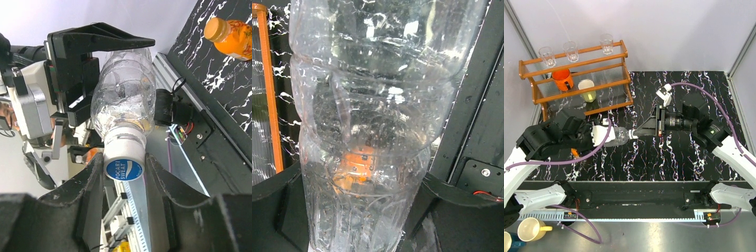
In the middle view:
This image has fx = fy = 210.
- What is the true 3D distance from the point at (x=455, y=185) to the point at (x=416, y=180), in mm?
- roughly 343 millimeters
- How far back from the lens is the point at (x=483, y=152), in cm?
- roughly 37.8 centimeters
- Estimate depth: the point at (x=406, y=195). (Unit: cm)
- roughly 9.3 centimeters
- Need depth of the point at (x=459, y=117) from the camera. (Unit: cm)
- roughly 38.3 centimeters
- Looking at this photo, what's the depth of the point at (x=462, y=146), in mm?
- roughly 390 millimeters
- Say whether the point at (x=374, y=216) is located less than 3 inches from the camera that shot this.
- no
